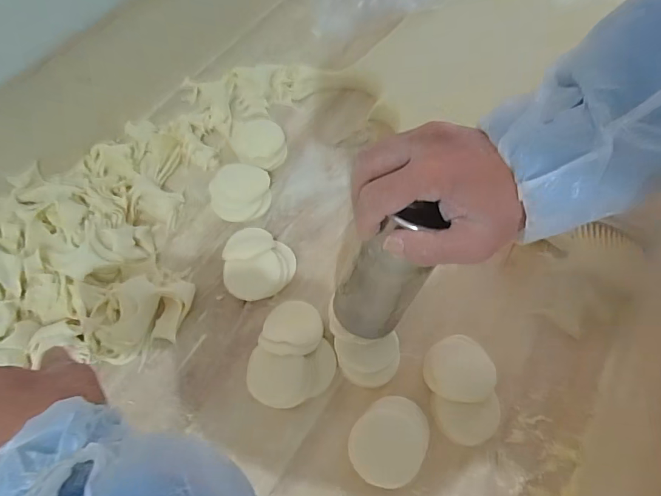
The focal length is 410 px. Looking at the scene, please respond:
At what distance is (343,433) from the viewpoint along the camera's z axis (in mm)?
374

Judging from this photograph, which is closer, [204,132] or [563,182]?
[563,182]

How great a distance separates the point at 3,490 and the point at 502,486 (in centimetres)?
35.6

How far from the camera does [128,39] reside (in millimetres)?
495

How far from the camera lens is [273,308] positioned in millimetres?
430

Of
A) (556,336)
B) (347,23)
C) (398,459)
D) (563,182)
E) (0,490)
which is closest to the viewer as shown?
(0,490)

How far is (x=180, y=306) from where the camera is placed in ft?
1.37

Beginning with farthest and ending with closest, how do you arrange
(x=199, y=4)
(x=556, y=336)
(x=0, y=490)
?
(x=199, y=4) > (x=556, y=336) > (x=0, y=490)

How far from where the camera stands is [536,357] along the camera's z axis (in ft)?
1.35

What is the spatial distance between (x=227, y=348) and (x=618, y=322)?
39.1 centimetres

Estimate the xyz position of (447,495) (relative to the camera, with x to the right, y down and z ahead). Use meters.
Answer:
(0.100, 0.211, 0.357)

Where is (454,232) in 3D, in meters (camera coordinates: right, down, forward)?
(0.070, -0.009, 0.234)

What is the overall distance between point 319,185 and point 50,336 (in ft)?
1.02

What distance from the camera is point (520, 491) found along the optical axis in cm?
35.9

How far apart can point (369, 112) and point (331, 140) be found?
0.07 meters

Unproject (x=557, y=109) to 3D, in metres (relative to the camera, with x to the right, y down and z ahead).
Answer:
(0.126, -0.077, 0.225)

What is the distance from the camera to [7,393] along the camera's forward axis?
0.20 m

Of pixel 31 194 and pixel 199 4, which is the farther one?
pixel 199 4

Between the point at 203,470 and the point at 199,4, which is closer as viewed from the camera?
the point at 203,470

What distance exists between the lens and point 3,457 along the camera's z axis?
0.572 ft

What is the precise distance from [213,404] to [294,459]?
0.286ft

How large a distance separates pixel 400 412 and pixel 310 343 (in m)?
0.10

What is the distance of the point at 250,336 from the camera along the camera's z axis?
0.42m
